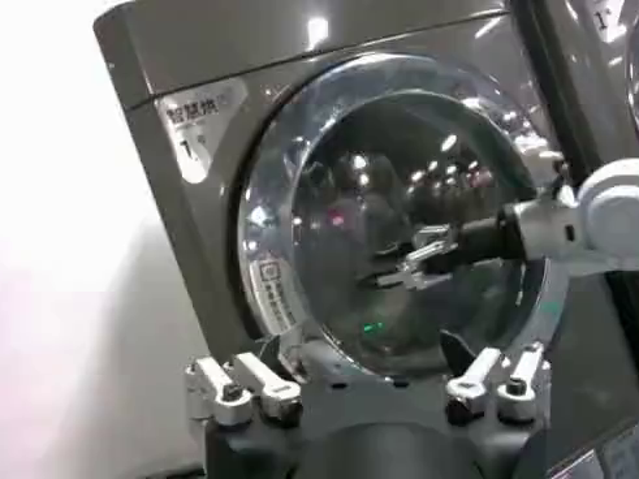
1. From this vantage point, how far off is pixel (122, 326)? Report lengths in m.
Around 1.185 m.
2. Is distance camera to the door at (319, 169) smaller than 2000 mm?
Yes.
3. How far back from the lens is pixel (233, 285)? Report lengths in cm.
Around 59.1 cm.
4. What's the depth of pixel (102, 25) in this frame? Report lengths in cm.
Around 60.4 cm.
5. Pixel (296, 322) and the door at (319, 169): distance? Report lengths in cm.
Around 22.8 cm.
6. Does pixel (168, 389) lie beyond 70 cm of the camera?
Yes.
